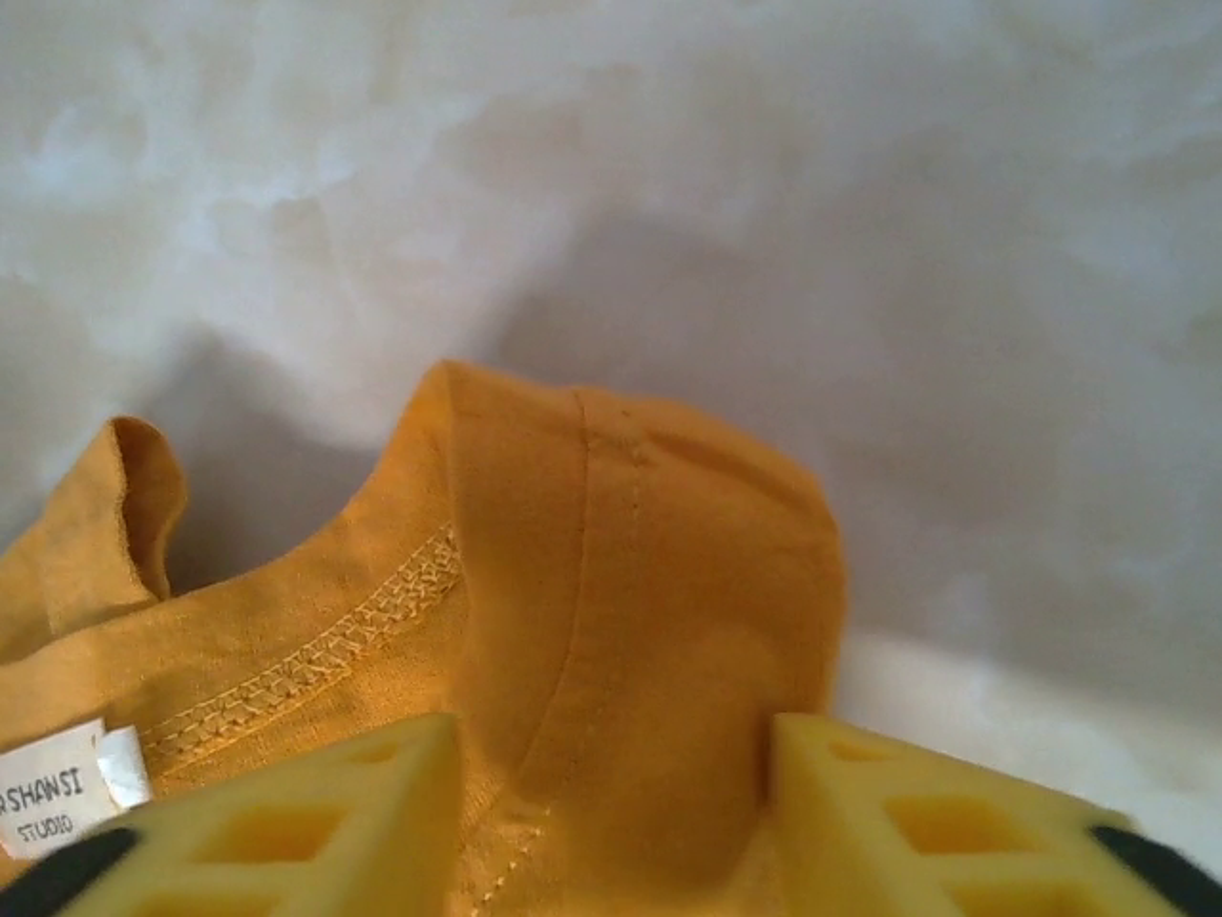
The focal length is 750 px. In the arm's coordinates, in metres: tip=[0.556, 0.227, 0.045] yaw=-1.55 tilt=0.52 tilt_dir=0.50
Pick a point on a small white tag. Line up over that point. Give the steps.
Small white tag: at (73, 778)
Where the gripper would land: (616, 750)
Offset right in the image ≈ -0.078 m
Offset up in the image ≈ -0.008 m
Image right, in the arm's axes = (cos(yaw), sin(yaw)) = (cos(-1.55), sin(-1.55)) = (0.021, -1.000)
Image up, in the arm's axes = (-sin(yaw), cos(yaw)) = (1.000, 0.021)
Move = offset right × image right + offset up × image up = -0.078 × (0.021, -1.000) + (-0.008) × (1.000, 0.021) = (-0.010, 0.078) m
Target = tip + move = (0.556, 0.227) + (-0.010, 0.078) = (0.546, 0.305) m
Distance to move = √((-0.010)² + 0.078²) = 0.079 m
Lined up to begin with (within 0.02 m)? 0.079 ≥ 0.02, so no
